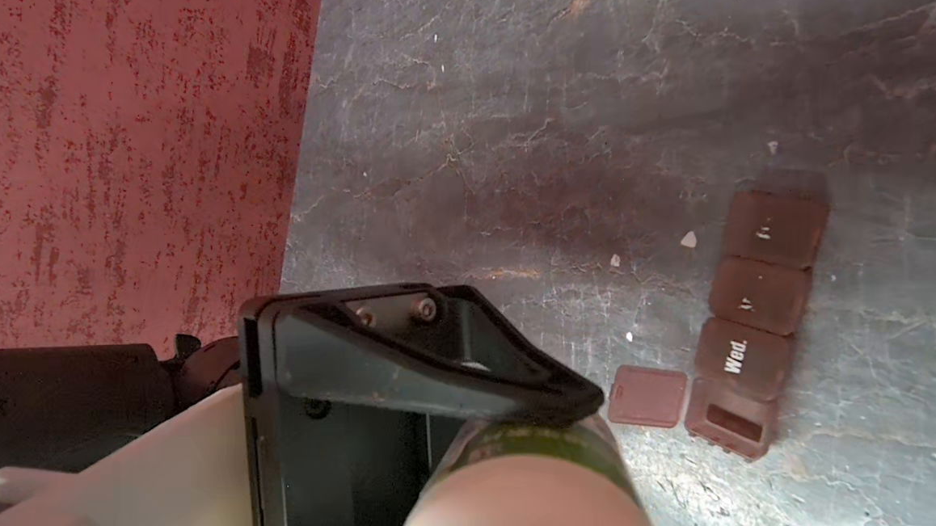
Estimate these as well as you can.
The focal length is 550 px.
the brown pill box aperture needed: 2.7 centimetres.
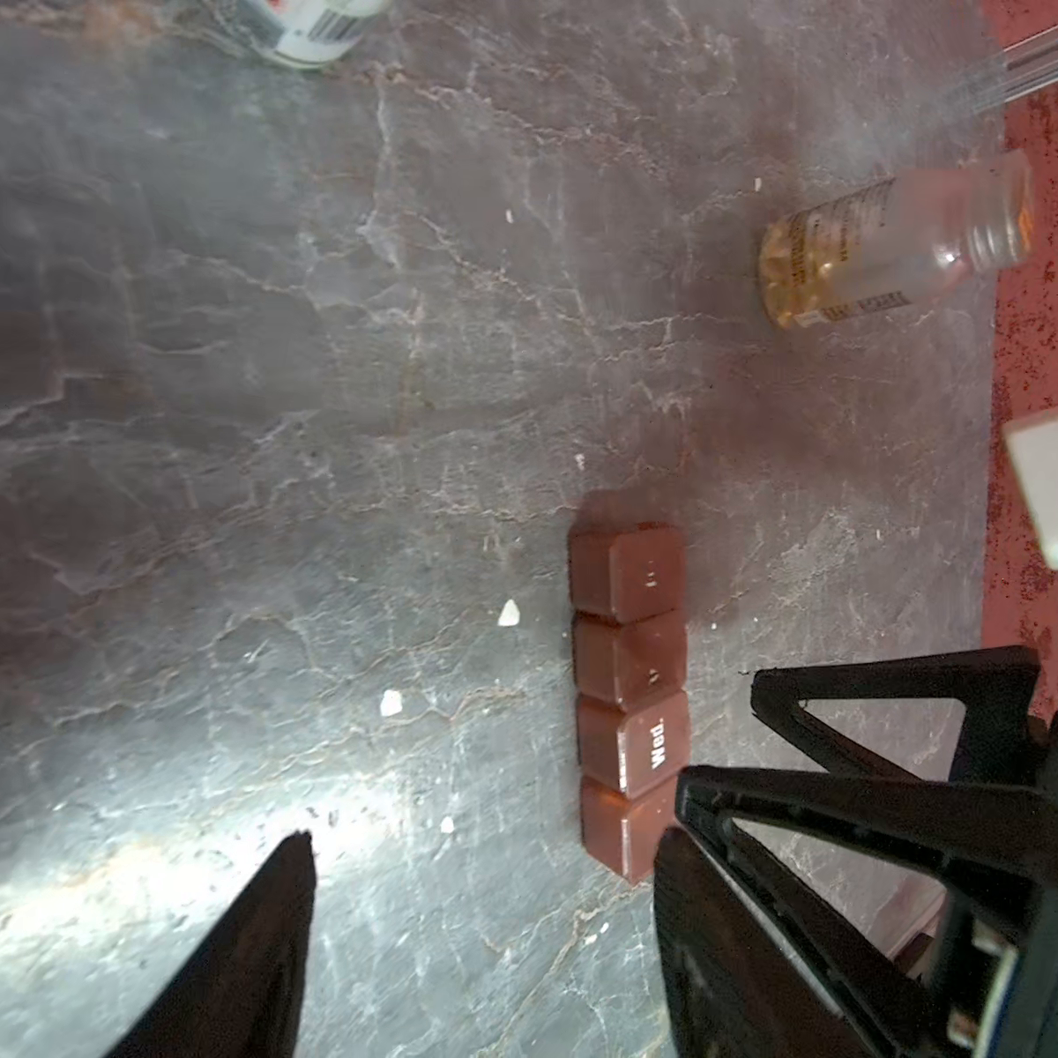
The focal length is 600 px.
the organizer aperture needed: 4.2 centimetres.
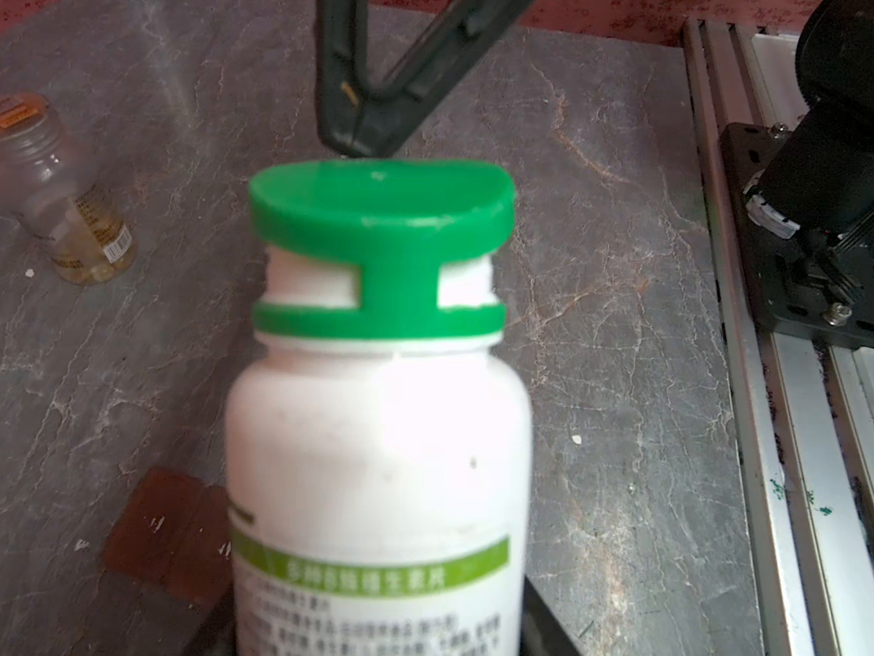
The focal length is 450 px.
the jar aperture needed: 4.6 centimetres.
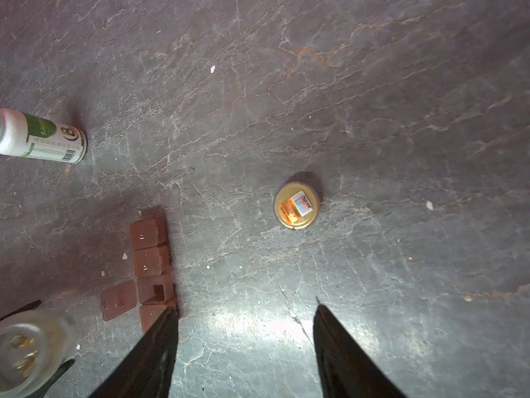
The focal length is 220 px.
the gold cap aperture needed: 3.8 centimetres.
